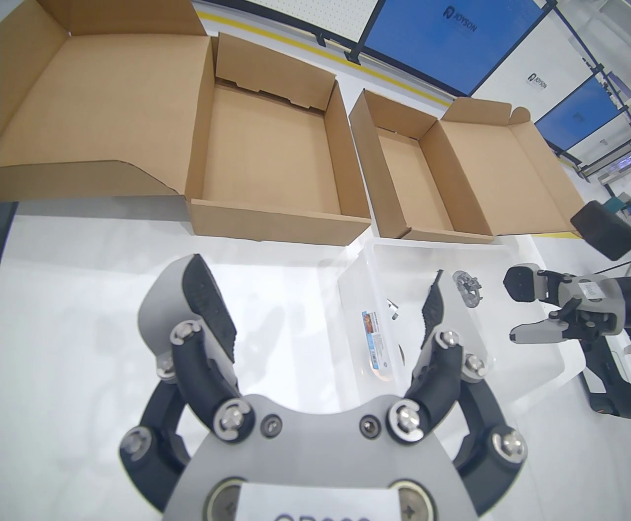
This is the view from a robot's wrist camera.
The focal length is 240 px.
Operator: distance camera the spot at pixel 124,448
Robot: It's about 6.3 cm away.
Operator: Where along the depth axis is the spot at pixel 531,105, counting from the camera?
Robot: About 238.5 cm.
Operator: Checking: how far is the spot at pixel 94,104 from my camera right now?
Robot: Close to 24.6 cm.
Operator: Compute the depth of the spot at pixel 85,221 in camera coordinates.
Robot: Depth: 24.5 cm.
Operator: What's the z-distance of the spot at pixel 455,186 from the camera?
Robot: Looks like 46.6 cm.
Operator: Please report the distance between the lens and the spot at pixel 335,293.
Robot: The depth is 32.2 cm.
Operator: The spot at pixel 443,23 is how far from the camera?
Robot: It's roughly 153.5 cm from the lens.
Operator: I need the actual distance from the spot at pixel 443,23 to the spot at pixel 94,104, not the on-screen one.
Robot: It's about 232.4 cm.
